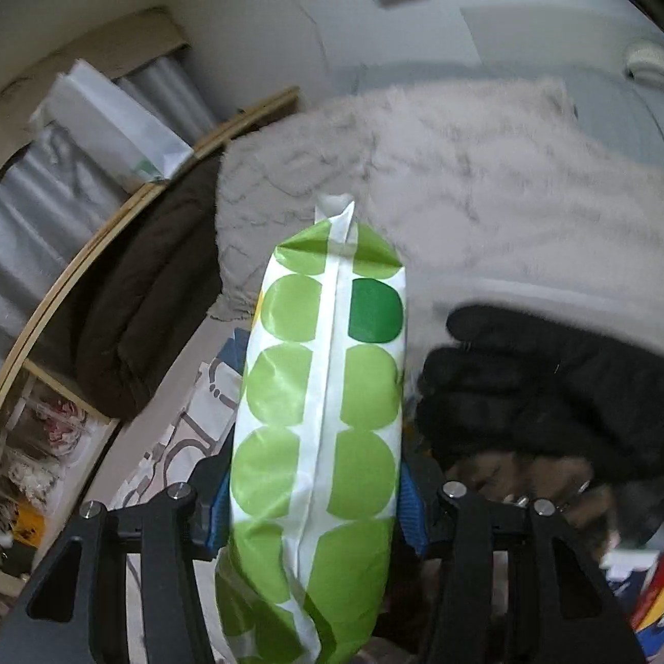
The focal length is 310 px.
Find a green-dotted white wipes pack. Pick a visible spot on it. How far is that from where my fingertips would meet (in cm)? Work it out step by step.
Where the fingertips would meet: at (312, 430), depth ≈ 13.1 cm
Green-dotted white wipes pack: at (322, 434), depth ≈ 8.6 cm
Ahead = object depth - fingertip depth = 8.6 - 13.1 = -4.5 cm
Right of the fingertips ≈ 0.3 cm
Down from the fingertips ≈ -1.1 cm
Total distance = sqrt(ahead^2 + right^2 + down^2) = sqrt((-4.5)^2 + 0.3^2 + (-1.1)^2) = 4.6 cm
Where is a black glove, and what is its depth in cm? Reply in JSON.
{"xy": [557, 388], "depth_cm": 14.0}
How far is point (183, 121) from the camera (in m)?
0.803
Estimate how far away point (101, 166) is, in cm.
53.5
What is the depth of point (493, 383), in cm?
17.3
